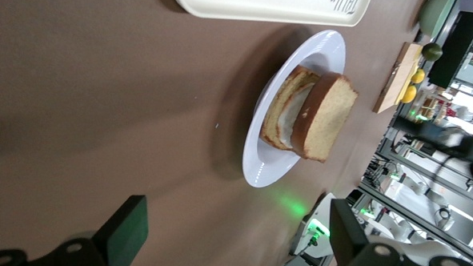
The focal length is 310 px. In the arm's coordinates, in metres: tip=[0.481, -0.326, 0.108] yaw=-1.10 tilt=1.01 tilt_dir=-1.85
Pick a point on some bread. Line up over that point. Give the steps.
Bread: at (326, 108)
Where the gripper would land: (120, 118)
Offset right in the picture ≈ 0.181 m
Offset up in the picture ≈ -0.080 m (measured in the arm's xy plane; from this camera angle, the point appears above the landing spot)
Picture right, in the arm's axes = (cos(yaw), sin(yaw)) = (cos(-1.10), sin(-1.10)) = (0.454, -0.891)
Picture up, in the arm's axes = (-sin(yaw), cos(yaw)) = (0.891, 0.454)
Move = offset right * picture right + offset up * picture up = 0.181 * (0.454, -0.891) + (-0.080) * (0.891, 0.454) = (0.011, -0.198) m
Target = tip + move = (0.481, -0.326) + (0.011, -0.198) = (0.492, -0.524) m
Length of the move = sqrt(0.011^2 + (-0.198)^2) = 0.198 m
Already lined up (within 0.02 m)? 0.198 >= 0.02, so no
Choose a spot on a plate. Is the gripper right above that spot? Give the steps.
Plate: at (266, 164)
Where the gripper would land: (120, 118)
Offset right in the picture ≈ 0.137 m
Offset up in the picture ≈ -0.174 m
Picture right, in the arm's axes = (cos(yaw), sin(yaw)) = (cos(-1.10), sin(-1.10)) = (0.454, -0.891)
Picture up, in the arm's axes = (-sin(yaw), cos(yaw)) = (0.891, 0.454)
Move = offset right * picture right + offset up * picture up = 0.137 * (0.454, -0.891) + (-0.174) * (0.891, 0.454) = (-0.093, -0.201) m
Target = tip + move = (0.481, -0.326) + (-0.093, -0.201) = (0.388, -0.527) m
Length of the move = sqrt((-0.093)^2 + (-0.201)^2) = 0.221 m
Lined up (within 0.02 m)? 0.221 >= 0.02, so no
